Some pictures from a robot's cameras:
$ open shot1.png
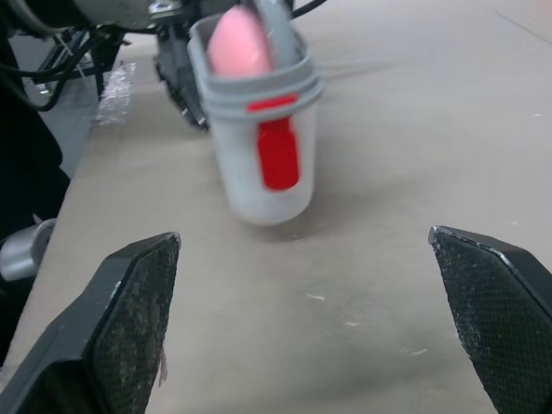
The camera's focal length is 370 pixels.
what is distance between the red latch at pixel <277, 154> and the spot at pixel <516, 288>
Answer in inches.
About 4.1in
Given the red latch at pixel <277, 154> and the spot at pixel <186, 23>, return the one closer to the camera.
The red latch at pixel <277, 154>
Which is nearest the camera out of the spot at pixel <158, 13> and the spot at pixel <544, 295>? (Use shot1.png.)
The spot at pixel <544, 295>
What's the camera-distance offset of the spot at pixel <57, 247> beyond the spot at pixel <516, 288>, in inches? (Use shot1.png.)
About 6.6in
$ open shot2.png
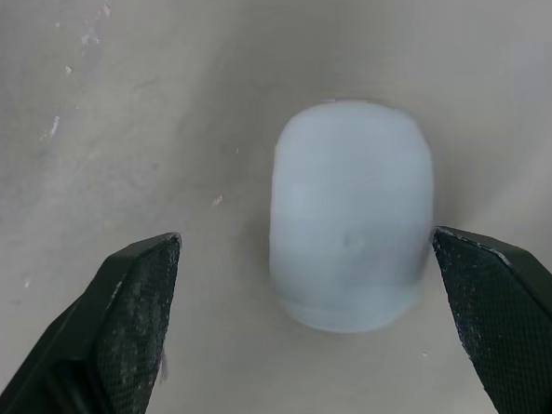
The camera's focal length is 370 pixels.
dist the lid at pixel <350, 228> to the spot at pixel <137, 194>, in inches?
About 3.0in
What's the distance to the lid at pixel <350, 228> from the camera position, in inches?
About 3.5in
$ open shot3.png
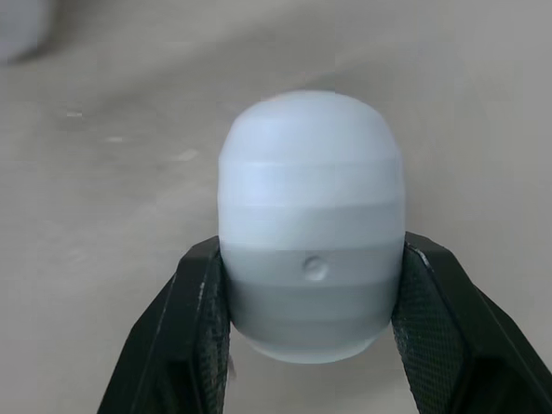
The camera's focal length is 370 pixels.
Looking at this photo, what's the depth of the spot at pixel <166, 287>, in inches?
About 2.9in
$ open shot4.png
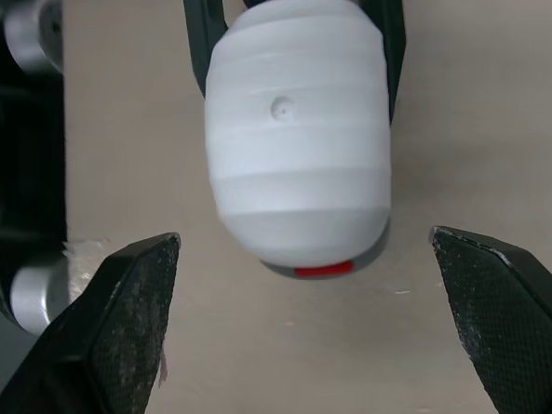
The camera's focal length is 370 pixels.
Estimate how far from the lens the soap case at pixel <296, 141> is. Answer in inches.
About 4.0in
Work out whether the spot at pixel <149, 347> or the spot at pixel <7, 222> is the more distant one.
The spot at pixel <7, 222>
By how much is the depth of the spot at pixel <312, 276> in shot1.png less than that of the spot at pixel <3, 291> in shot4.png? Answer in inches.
4.7in
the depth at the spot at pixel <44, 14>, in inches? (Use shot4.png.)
About 12.9in
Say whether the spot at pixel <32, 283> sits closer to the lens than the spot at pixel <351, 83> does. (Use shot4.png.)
No
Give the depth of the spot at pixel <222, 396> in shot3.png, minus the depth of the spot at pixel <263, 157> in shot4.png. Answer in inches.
-1.1in
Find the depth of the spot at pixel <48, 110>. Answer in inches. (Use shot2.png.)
About 5.0in
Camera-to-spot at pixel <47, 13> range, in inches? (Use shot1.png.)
About 10.8in
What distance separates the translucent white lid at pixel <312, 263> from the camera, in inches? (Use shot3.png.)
About 3.0in
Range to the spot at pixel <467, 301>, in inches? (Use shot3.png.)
About 2.6in
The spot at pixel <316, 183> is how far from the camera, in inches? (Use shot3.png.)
About 2.9in
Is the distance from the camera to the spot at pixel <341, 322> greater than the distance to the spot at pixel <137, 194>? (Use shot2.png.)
No
